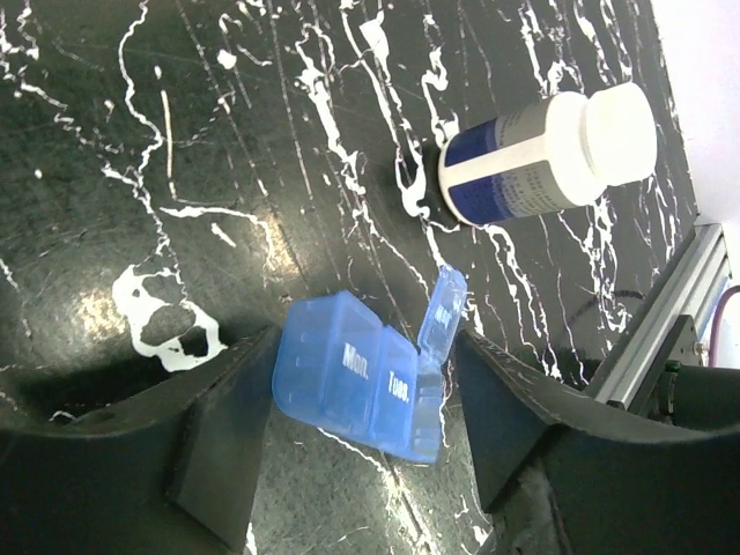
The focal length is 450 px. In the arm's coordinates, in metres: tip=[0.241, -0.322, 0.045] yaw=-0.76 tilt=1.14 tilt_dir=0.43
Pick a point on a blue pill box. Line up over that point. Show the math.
Blue pill box: pixel (350, 378)
Going straight down, the gripper lands at: (365, 340)
Error right in the picture ≈ -0.008 m
Error up in the picture ≈ -0.012 m
Picture right, in the arm's axes = (cos(yaw), sin(yaw)) = (cos(-0.76), sin(-0.76)) = (0.725, -0.689)
Picture up, in the arm's axes = (-sin(yaw), cos(yaw)) = (0.689, 0.725)
Move = error right × picture right + error up × picture up = -0.008 × (0.725, -0.689) + (-0.012) × (0.689, 0.725) = (-0.014, -0.003) m
New position = tip + move = (0.241, -0.322) + (-0.014, -0.003) = (0.227, -0.325) m
Distance to move = √((-0.014)² + (-0.003)²) = 0.014 m
Lined up before the move (within 0.02 m)? 0.014 < 0.02, so yes
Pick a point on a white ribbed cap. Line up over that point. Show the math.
White ribbed cap: pixel (620, 121)
Going straight down, the gripper lands at: (365, 340)
Error right in the picture ≈ 0.083 m
Error up in the picture ≈ 0.085 m
Picture right, in the arm's axes = (cos(yaw), sin(yaw)) = (cos(-0.76), sin(-0.76)) = (0.725, -0.689)
Picture up, in the arm's axes = (-sin(yaw), cos(yaw)) = (0.689, 0.725)
Move = error right × picture right + error up × picture up = 0.083 × (0.725, -0.689) + 0.085 × (0.689, 0.725) = (0.119, 0.004) m
New position = tip + move = (0.241, -0.322) + (0.119, 0.004) = (0.360, -0.318) m
Distance to move = √(0.119² + 0.004²) = 0.119 m
Lined up before the move (within 0.02 m)? 0.119 ≥ 0.02, so no
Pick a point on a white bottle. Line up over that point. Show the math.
White bottle: pixel (548, 156)
Going straight down, the gripper lands at: (365, 340)
Error right in the picture ≈ 0.072 m
Error up in the picture ≈ 0.075 m
Picture right, in the arm's axes = (cos(yaw), sin(yaw)) = (cos(-0.76), sin(-0.76)) = (0.725, -0.689)
Picture up, in the arm's axes = (-sin(yaw), cos(yaw)) = (0.689, 0.725)
Move = error right × picture right + error up × picture up = 0.072 × (0.725, -0.689) + 0.075 × (0.689, 0.725) = (0.104, 0.005) m
New position = tip + move = (0.241, -0.322) + (0.104, 0.005) = (0.345, -0.317) m
Distance to move = √(0.104² + 0.005²) = 0.104 m
Lined up before the move (within 0.02 m)? 0.104 ≥ 0.02, so no
